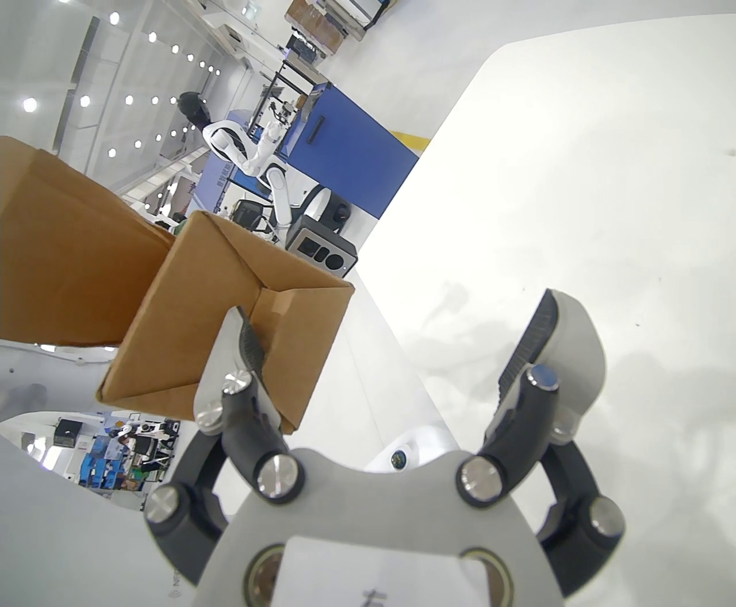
Operator: What's the distance between the spot at pixel (606, 170) and the carton near (192, 307)?
Robot: 432 millimetres
Operator: Quick one: depth of the carton near (192, 307)?
Robot: 114 millimetres
Operator: Estimate the distance between the camera and the spot at pixel (606, 170).
Robot: 322 millimetres
Operator: Find the real distance, not the image one, between the spot at pixel (246, 154) and the spot at pixel (168, 193).
Robot: 4637 millimetres
